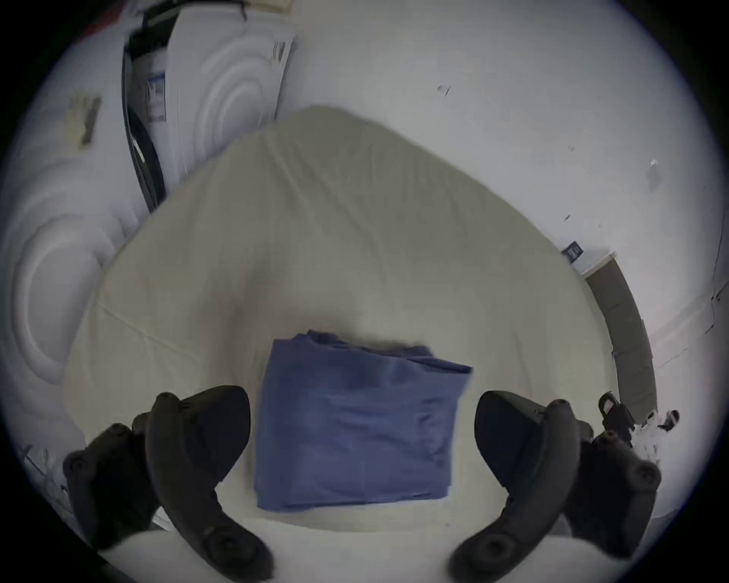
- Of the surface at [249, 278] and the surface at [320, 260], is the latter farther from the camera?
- yes
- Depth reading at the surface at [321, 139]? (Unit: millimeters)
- around 450 mm
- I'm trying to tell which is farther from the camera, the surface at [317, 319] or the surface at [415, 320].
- the surface at [415, 320]
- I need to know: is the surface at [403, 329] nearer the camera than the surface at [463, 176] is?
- yes
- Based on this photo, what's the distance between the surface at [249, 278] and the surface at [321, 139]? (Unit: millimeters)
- around 434 mm
